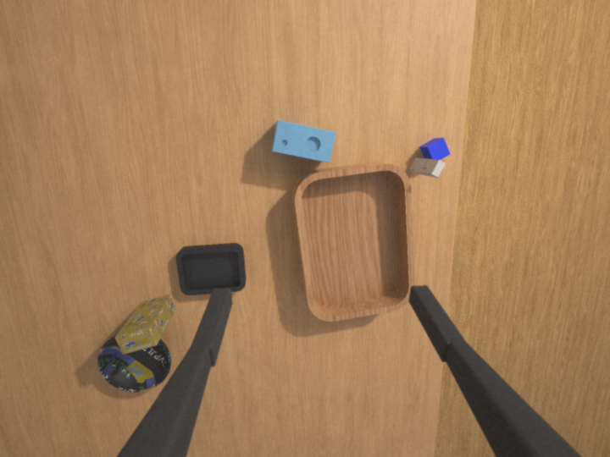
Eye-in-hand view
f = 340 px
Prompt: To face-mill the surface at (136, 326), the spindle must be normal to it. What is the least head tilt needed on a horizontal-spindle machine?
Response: 0°

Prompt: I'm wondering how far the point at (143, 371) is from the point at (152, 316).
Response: 14.4 centimeters

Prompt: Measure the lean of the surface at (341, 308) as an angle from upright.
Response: 0°

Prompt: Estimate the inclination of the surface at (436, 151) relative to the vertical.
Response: 90°

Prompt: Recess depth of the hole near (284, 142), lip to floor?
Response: 0.3 centimeters

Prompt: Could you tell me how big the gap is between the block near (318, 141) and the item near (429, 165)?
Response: 13.0 centimeters

